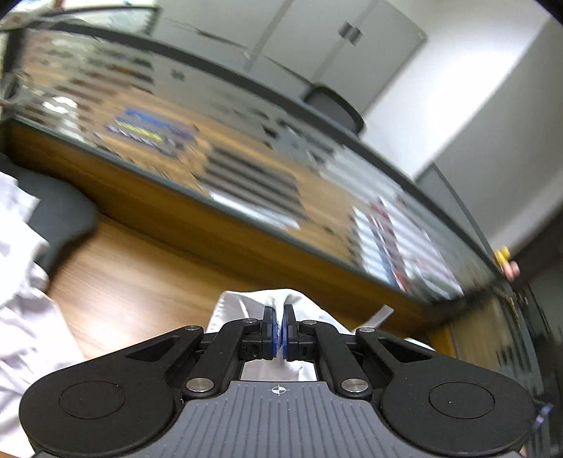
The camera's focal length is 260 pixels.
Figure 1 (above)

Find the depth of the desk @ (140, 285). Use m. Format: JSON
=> {"answer_m": 0.380}
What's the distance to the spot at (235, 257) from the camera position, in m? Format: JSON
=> {"answer_m": 0.466}
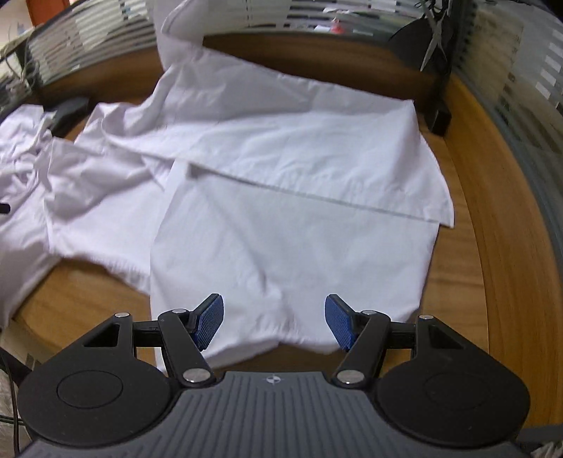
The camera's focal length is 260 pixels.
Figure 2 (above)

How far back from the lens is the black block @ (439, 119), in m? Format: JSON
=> {"answer_m": 0.382}
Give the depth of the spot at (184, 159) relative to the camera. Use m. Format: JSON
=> {"answer_m": 0.356}
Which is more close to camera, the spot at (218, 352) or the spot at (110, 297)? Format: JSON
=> {"answer": "spot at (218, 352)"}
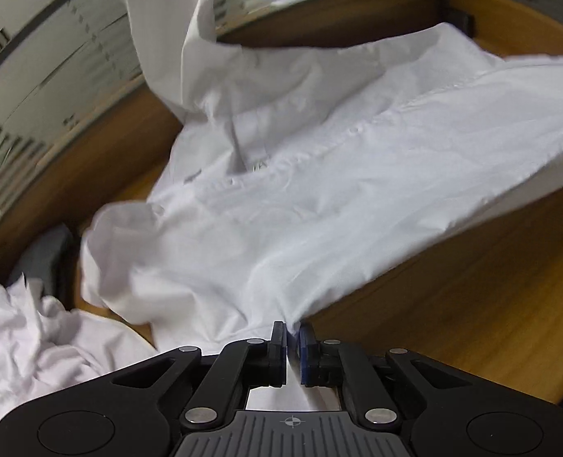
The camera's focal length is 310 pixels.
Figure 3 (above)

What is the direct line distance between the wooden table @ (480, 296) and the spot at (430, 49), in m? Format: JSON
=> {"answer_m": 0.419}
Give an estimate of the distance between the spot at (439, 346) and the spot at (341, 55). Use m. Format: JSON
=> {"answer_m": 0.390}
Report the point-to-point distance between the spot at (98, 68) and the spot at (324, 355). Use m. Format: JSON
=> {"answer_m": 0.540}
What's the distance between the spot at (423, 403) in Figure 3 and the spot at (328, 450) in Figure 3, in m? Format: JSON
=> {"answer_m": 0.028}
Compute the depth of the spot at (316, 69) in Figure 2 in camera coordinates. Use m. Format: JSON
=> {"answer_m": 0.438}
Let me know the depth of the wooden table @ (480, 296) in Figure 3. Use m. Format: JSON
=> {"answer_m": 0.216}
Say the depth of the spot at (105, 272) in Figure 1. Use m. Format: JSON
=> {"answer_m": 0.352}
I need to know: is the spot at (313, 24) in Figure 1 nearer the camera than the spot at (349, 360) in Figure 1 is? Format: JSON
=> {"answer": false}
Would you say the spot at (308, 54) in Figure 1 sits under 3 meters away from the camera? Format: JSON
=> {"answer": true}
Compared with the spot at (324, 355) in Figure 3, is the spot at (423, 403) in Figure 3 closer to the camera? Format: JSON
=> {"answer": true}
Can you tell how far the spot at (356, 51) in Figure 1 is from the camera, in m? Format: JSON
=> {"answer_m": 1.321}
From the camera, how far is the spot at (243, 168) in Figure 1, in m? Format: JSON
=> {"answer_m": 0.362}
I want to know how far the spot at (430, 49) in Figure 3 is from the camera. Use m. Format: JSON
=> {"answer_m": 0.404}
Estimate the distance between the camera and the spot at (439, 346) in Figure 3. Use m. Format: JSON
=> {"answer_m": 0.208}
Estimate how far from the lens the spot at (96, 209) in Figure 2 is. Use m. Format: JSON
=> {"answer_m": 0.339}
